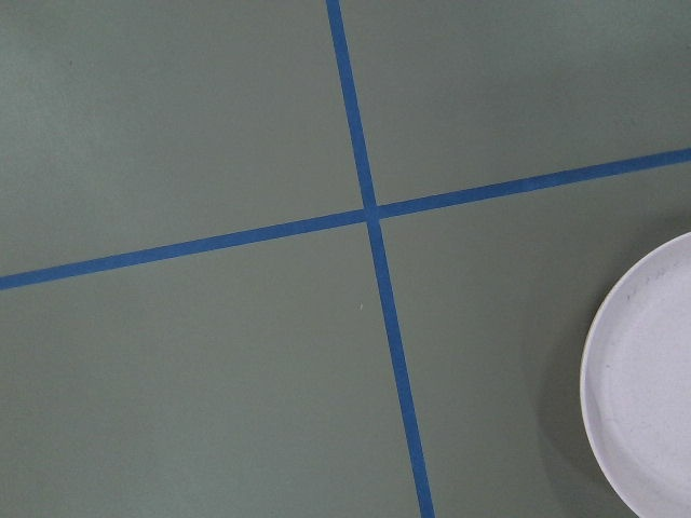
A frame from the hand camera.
- For this image, determine the depth of point [137, 69]. Give it in centimetres. Roughly is fine.
- 39 cm
- how far away is point [437, 31] from the camera in this shot
Give it in centimetres. Roughly is fine.
- 38 cm
- Could you estimate how far point [43, 263] is from the camera (centimetres)? Roughly is fine.
- 39 cm
- please estimate depth for point [236, 383]
Give it in centimetres. Roughly is fine.
- 38 cm
- How much distance separates the camera from point [239, 112] (centimetres)? Roughly is fine.
- 38 cm
- What is the distance between point [239, 112] and point [43, 263], measured point to point (centimetres)? Roughly is fine.
- 19 cm
